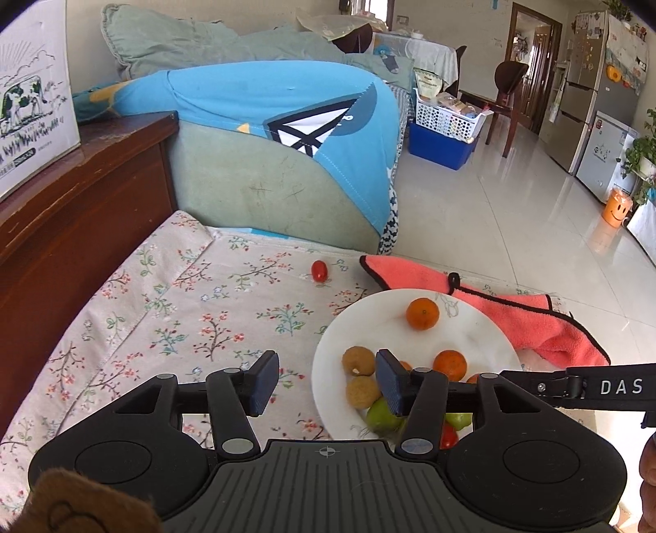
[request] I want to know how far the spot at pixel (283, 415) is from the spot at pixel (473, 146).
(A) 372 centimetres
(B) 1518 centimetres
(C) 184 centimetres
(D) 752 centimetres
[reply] (C)
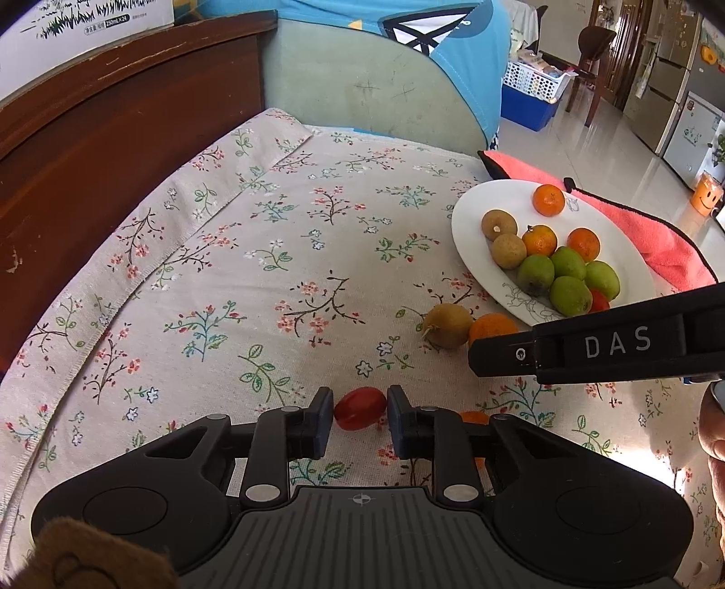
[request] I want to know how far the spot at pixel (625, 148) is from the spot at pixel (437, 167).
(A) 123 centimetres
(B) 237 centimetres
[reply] (B)
